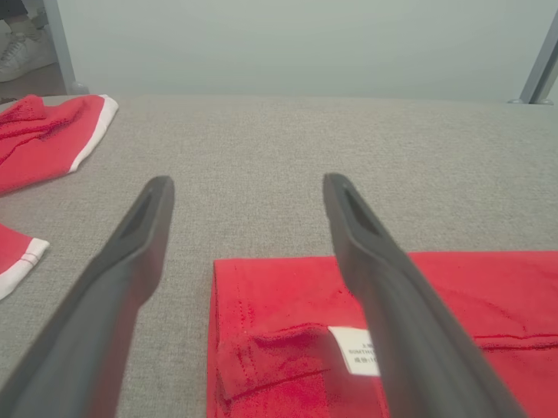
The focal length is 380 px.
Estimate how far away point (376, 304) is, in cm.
7.2
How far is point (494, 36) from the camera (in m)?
0.737
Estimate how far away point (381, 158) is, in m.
0.357
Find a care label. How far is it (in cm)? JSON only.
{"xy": [352, 338], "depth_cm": 17.6}
